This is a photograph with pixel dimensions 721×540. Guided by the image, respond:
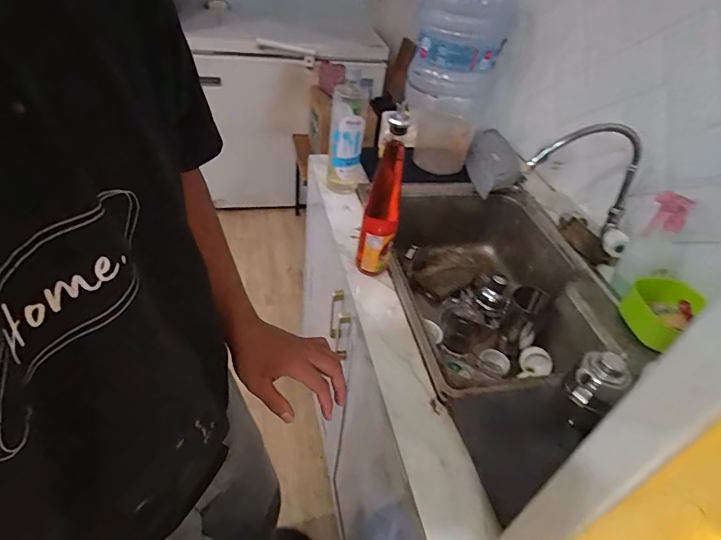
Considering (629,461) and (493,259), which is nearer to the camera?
(629,461)

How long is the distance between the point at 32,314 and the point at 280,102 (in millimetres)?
2065

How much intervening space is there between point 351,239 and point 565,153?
53.5 centimetres

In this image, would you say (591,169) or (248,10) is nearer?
(591,169)

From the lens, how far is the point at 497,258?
1142 mm

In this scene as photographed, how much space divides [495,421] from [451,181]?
633 millimetres

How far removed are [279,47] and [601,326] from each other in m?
1.838

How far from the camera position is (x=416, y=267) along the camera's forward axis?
3.523 ft

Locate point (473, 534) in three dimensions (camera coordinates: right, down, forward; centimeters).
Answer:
(12.7, 29.9, 49.9)

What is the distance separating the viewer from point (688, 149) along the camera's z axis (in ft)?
3.063

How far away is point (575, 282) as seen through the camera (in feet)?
2.808

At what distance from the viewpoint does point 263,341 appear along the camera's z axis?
0.546m

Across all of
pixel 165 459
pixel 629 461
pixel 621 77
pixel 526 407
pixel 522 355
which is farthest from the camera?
pixel 621 77

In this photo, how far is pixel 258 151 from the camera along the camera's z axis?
2.247 meters

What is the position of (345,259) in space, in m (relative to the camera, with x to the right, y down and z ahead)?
(-0.028, -0.021, 0.836)

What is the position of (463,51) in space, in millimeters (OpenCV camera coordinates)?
(260, -549, 1108)

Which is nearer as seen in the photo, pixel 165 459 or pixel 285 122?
pixel 165 459

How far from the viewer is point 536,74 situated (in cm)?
123.6

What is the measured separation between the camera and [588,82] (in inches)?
43.21

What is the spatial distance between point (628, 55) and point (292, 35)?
62.93 inches

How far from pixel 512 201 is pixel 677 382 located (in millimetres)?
862

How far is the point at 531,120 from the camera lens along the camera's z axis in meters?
1.308

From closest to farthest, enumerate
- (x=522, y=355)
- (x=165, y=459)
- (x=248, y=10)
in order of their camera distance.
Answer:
(x=165, y=459), (x=522, y=355), (x=248, y=10)
